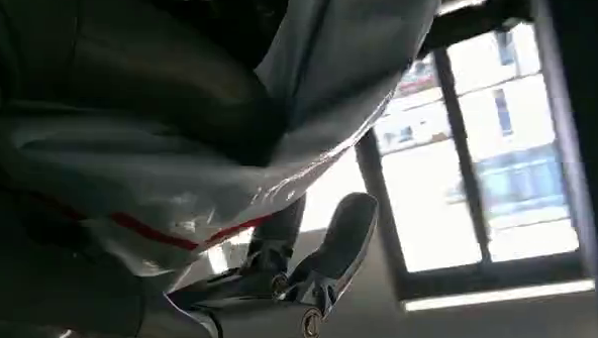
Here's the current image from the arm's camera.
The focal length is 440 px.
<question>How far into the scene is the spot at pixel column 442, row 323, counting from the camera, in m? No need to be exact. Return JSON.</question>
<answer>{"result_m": 2.8}</answer>
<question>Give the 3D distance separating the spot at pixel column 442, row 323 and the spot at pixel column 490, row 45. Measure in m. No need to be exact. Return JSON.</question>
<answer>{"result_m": 1.8}</answer>
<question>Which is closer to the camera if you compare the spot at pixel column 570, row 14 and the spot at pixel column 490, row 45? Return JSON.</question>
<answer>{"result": "spot at pixel column 570, row 14"}</answer>
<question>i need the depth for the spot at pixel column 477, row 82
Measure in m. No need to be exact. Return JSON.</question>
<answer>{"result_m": 2.8}</answer>
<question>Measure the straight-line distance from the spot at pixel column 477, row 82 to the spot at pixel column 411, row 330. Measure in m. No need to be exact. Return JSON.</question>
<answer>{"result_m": 1.7}</answer>
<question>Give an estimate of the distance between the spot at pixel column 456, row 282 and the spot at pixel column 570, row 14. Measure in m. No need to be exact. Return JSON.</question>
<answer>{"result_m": 2.8}</answer>
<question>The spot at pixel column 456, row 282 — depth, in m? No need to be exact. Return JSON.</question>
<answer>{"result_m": 2.8}</answer>
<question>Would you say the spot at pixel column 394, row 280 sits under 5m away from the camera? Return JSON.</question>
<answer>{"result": true}</answer>
